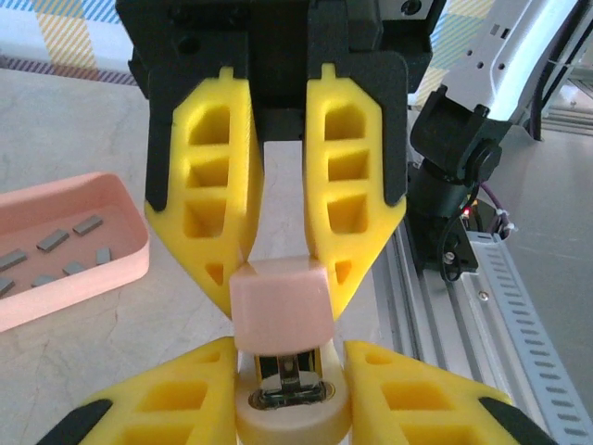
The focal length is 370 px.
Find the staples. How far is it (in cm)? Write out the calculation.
Position in the image: (53, 241)
Endpoints: (41, 249), (65, 232)
Size in pixels = sqrt((65 - 41)^2 + (249 - 232)^2) = 29 px
Real size ≈ 2.7 cm
Depth = focal length * real size / size in pixels = 370 * 2.7 / 29 = 34.4 cm
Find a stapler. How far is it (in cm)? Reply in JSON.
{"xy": [280, 311], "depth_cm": 7.3}
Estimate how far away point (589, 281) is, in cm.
41.0
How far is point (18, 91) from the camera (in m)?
0.576
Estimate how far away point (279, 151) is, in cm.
53.5
